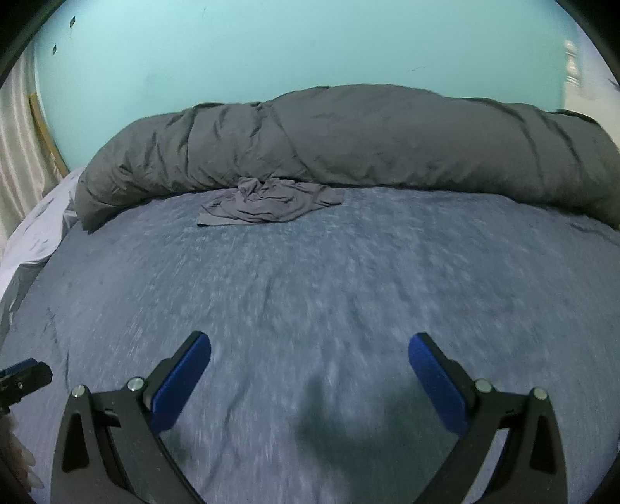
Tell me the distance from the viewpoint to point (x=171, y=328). 0.284 m.
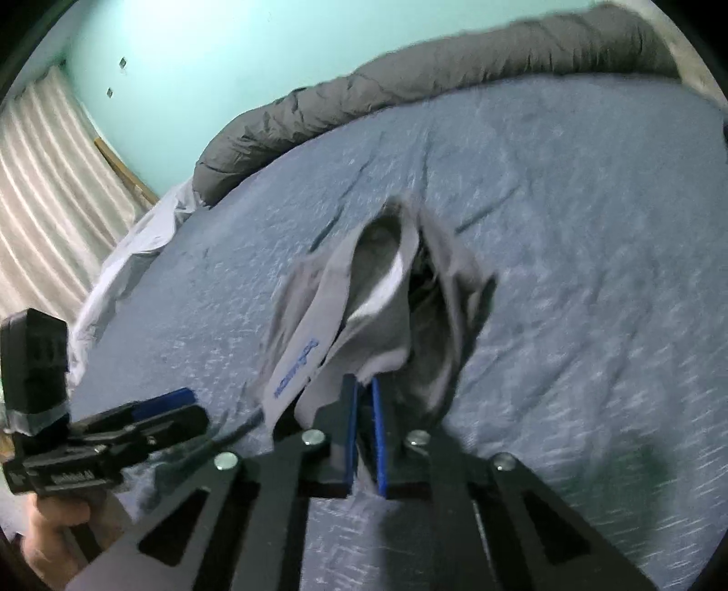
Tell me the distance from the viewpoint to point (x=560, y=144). 0.229 m.
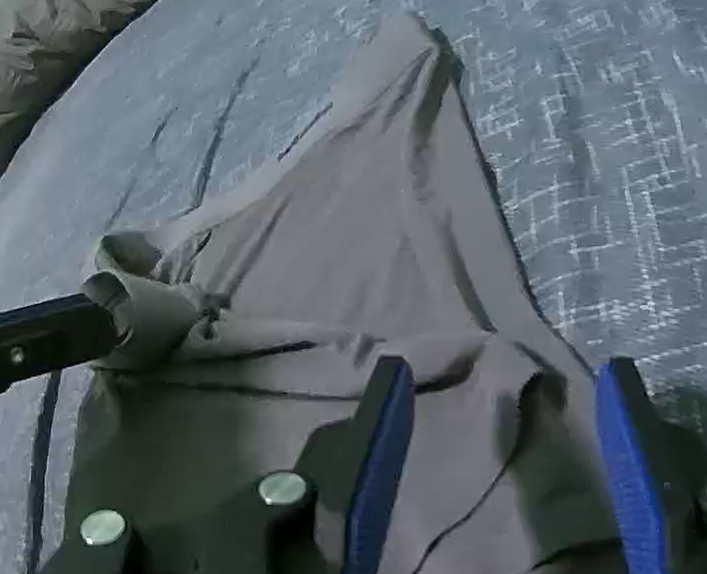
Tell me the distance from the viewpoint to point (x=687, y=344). 0.125 m.
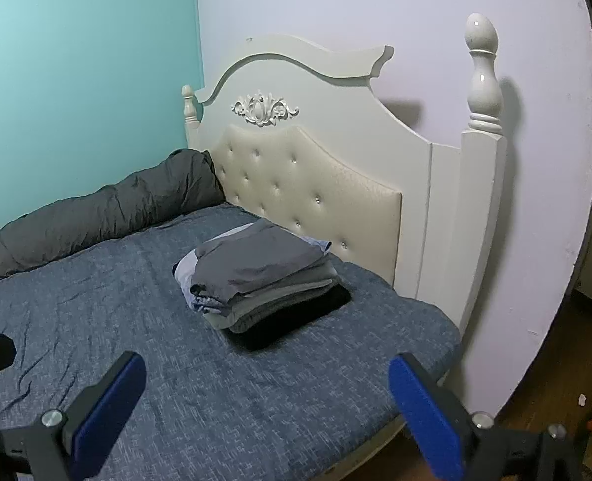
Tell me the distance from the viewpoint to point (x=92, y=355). 0.530 m.
